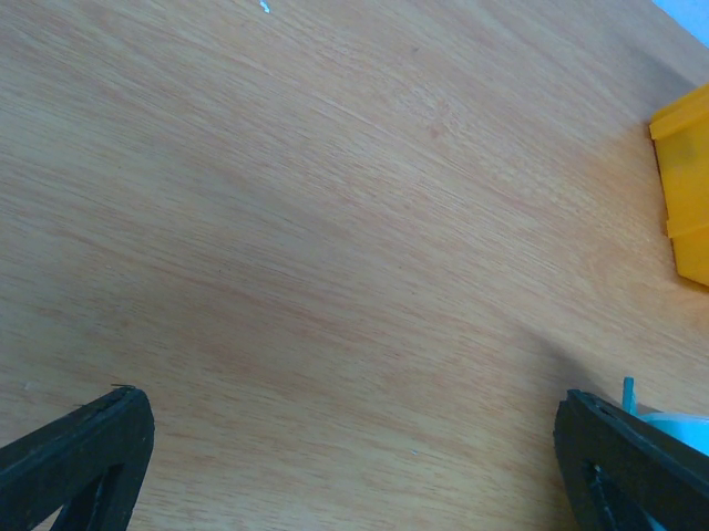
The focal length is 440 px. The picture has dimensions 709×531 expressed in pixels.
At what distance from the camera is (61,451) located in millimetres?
67

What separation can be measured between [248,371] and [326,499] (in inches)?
2.14

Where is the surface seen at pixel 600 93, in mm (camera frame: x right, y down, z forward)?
(197, -133, 339)

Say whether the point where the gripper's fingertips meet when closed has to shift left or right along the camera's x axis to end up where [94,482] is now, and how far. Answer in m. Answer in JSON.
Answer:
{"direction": "left", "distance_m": 0.049}

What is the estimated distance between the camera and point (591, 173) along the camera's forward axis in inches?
11.69

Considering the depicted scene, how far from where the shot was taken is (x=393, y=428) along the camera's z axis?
17.6 cm

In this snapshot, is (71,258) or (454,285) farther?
(454,285)

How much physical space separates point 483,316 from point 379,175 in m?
0.087

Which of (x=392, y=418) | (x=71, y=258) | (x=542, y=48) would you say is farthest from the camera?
(x=542, y=48)

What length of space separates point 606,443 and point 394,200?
0.153 metres

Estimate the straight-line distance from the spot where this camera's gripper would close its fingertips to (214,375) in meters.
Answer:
0.076

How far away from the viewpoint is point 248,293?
168mm

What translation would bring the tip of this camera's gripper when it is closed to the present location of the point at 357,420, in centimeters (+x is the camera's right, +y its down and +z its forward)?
(0.2, 2.9, 7.5)

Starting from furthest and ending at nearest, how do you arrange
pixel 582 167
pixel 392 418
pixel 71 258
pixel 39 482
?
pixel 582 167
pixel 392 418
pixel 71 258
pixel 39 482

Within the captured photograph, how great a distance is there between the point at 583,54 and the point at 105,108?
0.351m

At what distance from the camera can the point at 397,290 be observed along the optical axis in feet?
0.649

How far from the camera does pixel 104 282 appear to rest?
0.483 feet

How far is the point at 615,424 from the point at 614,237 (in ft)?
0.822

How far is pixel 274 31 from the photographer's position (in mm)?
214

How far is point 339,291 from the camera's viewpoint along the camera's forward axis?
18.5 cm

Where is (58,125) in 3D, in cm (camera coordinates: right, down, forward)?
(-10.7, -5.0, 15.6)

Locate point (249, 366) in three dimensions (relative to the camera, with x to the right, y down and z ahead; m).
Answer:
(-0.037, 0.038, 0.159)

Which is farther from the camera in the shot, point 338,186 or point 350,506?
point 338,186

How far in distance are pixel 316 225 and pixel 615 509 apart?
14.3 centimetres

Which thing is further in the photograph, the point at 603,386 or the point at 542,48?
the point at 542,48

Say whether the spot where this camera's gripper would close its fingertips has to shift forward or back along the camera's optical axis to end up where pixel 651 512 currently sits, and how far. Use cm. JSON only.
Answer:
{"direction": "back", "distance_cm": 3.0}

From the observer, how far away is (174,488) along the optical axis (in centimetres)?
13.7
